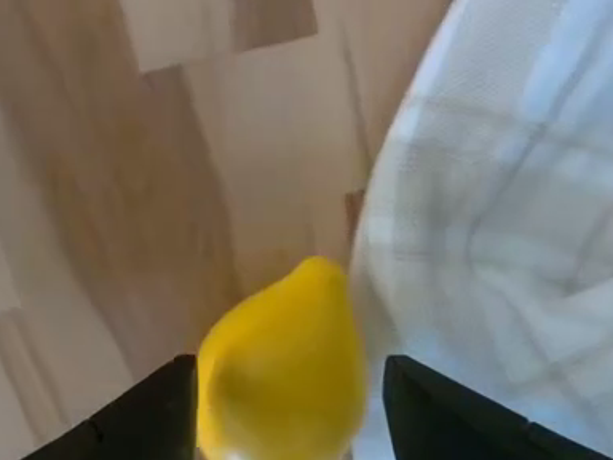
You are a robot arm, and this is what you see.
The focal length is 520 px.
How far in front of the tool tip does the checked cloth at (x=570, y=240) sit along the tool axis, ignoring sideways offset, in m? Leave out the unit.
0.035

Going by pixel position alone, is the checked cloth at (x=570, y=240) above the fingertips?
yes

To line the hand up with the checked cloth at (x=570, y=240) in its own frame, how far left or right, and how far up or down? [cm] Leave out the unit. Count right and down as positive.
+7.3, -2.2

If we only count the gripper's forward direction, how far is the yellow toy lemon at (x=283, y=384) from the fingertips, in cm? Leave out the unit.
0.7

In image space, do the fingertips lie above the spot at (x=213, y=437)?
yes

